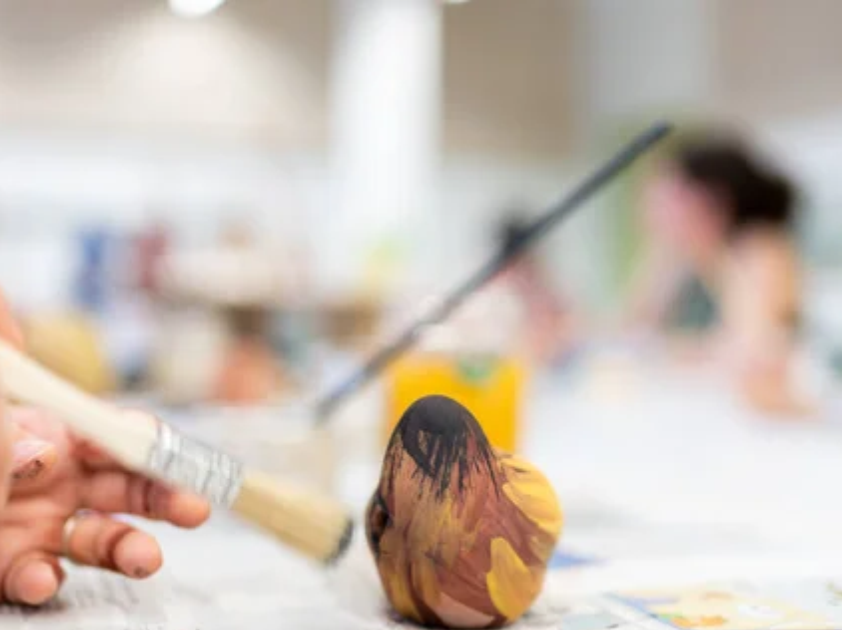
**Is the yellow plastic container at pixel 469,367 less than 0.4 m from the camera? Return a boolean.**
False

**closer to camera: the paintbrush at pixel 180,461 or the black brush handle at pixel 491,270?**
The paintbrush.

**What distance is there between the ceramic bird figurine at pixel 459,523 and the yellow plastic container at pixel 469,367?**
Roughly 0.317 m.

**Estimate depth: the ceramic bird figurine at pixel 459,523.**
Roughly 0.482 m.

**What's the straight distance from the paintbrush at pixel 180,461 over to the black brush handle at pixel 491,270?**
Roughly 0.177 m.

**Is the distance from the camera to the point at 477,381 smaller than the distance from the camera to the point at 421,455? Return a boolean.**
False

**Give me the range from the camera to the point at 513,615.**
Roughly 0.497 m.

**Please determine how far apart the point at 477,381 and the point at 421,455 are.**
Roughly 0.307 m.

